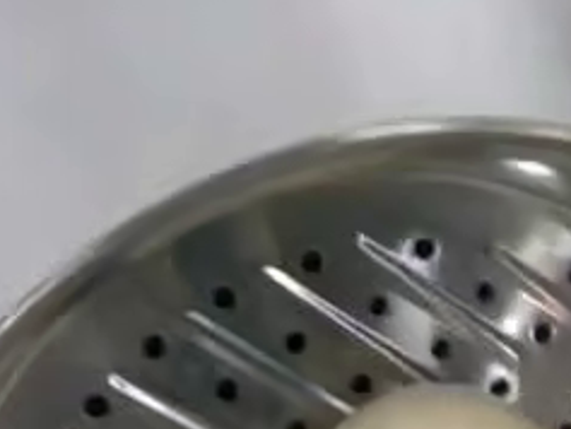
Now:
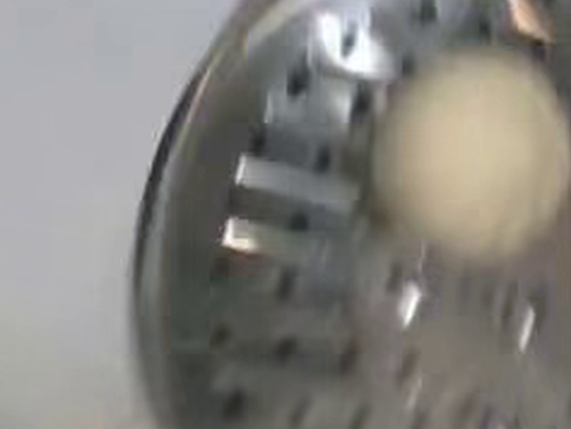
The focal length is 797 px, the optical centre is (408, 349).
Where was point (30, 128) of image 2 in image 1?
out of view
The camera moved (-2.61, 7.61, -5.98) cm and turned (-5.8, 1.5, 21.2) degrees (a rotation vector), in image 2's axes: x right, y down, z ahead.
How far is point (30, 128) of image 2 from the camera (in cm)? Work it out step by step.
Match in image 1: out of view, so can't triangulate
Estimated depth ≈ 39.1 cm
